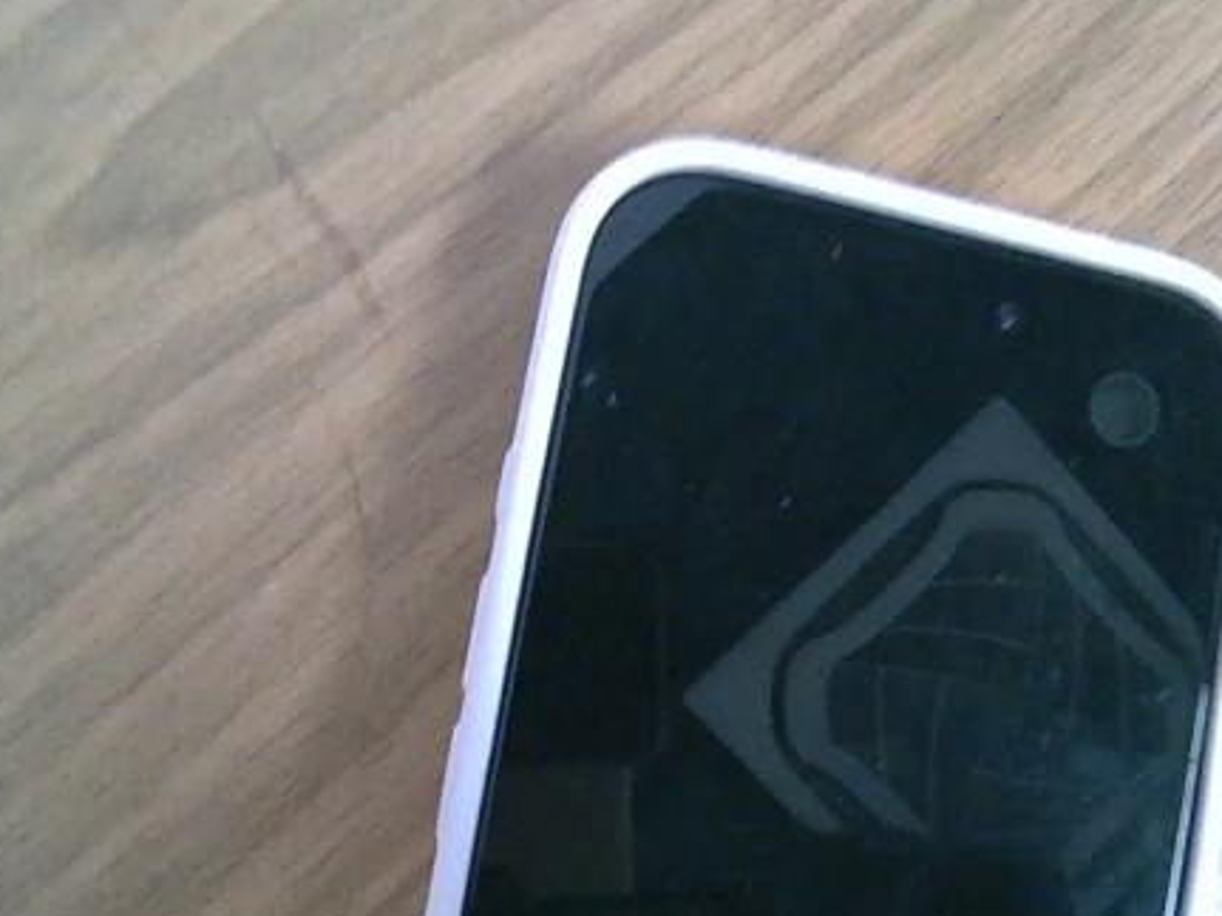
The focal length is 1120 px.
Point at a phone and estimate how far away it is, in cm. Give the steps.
Position in the image: (832, 812)
Edge pixels: (464, 704), (1218, 835)
Span in pixels = sqrt((1218 - 464)**2 + (835 - 704)**2) = 765 px
Physical span ~ 7.6 cm
Distance = focal length * physical span / span in pixels = 1120 * 7.6 / 765 = 11.1 cm
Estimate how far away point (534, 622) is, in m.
0.102
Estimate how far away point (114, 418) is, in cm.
10.7
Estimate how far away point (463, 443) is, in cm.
11.3
